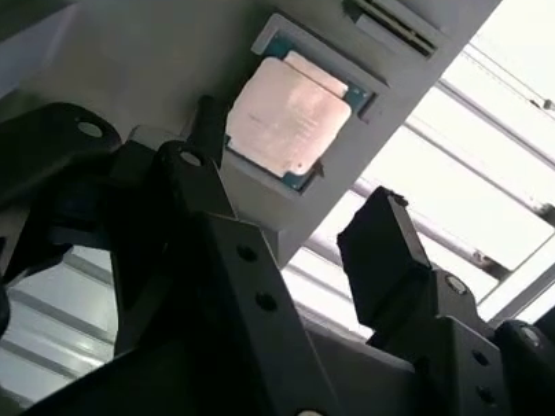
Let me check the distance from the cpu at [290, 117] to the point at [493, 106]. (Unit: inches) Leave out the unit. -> 3.7
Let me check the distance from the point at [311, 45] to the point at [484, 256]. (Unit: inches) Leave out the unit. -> 5.8
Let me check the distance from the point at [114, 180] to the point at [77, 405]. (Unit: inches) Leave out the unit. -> 1.9
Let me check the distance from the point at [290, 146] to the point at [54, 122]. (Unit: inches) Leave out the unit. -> 5.4
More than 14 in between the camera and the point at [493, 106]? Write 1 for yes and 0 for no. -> 0
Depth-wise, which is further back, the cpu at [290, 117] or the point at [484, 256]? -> point at [484, 256]
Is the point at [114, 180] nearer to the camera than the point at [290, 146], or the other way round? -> point at [114, 180]
